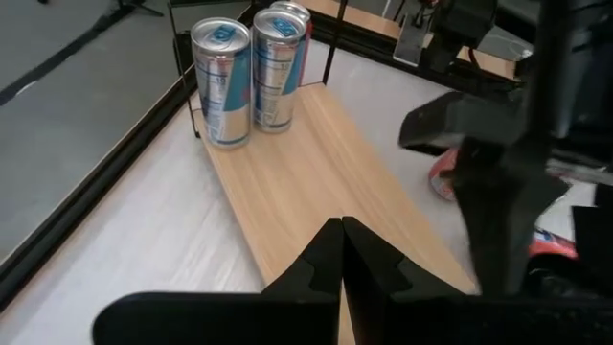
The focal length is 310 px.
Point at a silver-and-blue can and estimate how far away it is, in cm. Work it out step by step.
Location: (220, 34)
Opposite edges: (198, 85), (250, 79)
Size in the image = √((250 - 198)² + (85 - 79)²) = 52 px
True size ≈ 4.9 cm
Depth = focal length · true size / size in the image = 310 · 4.9 / 52 = 29.2 cm
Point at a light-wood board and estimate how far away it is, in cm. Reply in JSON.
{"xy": [307, 175], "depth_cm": 37.1}
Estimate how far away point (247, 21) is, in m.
0.586
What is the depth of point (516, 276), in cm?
14.4
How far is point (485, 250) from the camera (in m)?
0.158
